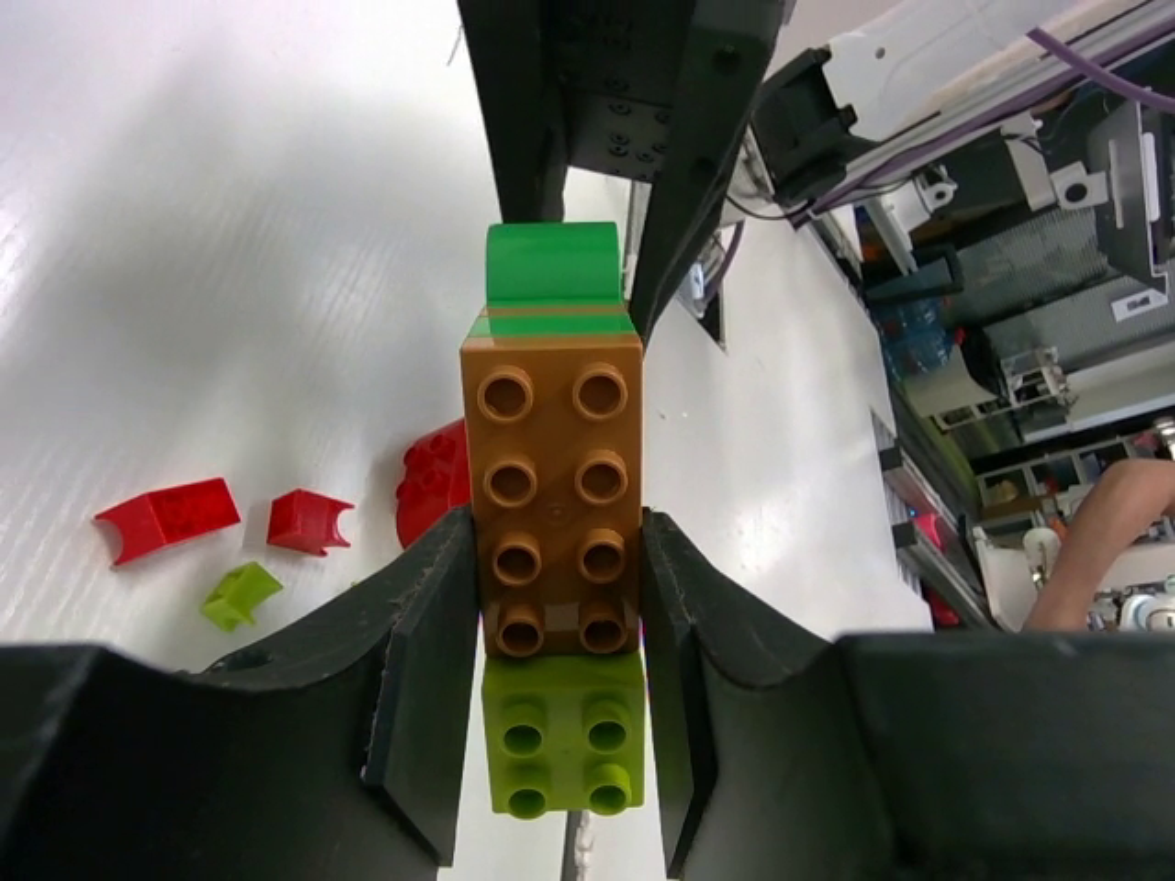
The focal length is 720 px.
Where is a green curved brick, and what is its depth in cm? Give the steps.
Location: (540, 265)
Opposite edges: (486, 266), (618, 263)
Apparent size = sqrt((618 - 486)^2 + (266 - 263)^2) = 132 px
Physical size: about 3.1 cm
Depth = focal length * physical size / apparent size = 720 * 3.1 / 132 = 16.9 cm
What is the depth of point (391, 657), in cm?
8.1
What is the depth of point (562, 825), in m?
0.306
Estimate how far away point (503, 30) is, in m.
0.186
